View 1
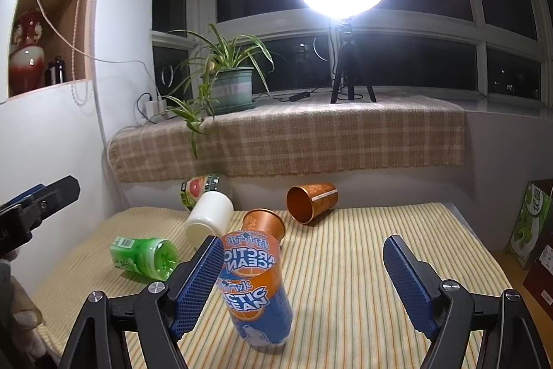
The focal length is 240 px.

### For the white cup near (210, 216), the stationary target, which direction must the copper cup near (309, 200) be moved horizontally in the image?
left

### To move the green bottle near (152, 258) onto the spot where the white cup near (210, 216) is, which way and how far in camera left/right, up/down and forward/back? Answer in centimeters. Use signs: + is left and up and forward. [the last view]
-6.1, +4.9, +9.2

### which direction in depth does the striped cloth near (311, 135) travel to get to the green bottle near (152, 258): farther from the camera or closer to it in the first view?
closer

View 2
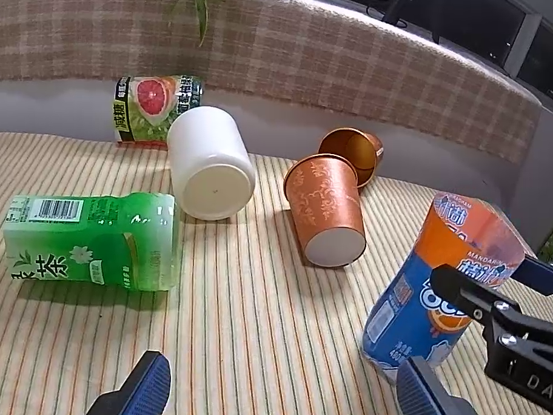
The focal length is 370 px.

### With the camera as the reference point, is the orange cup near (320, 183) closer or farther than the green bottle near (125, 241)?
farther

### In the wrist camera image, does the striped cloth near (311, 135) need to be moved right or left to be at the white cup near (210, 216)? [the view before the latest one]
left

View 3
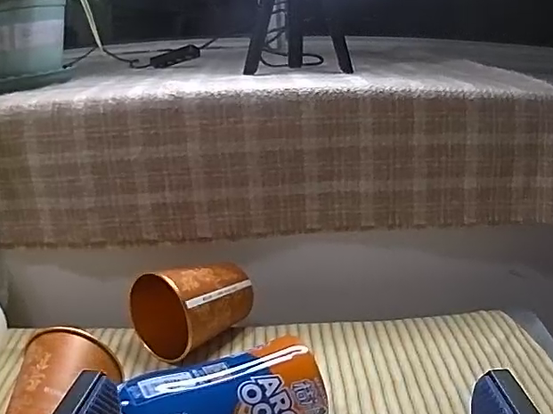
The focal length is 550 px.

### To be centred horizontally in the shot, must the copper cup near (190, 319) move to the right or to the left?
right

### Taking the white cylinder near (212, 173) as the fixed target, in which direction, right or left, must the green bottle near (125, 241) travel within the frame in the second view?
right

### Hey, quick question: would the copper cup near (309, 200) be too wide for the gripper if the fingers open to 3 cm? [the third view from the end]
Yes

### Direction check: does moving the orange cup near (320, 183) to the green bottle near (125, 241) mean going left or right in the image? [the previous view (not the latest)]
left

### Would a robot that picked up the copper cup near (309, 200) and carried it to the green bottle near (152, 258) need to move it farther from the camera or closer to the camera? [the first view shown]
closer

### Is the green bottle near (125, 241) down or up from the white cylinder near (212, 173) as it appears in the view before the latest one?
down

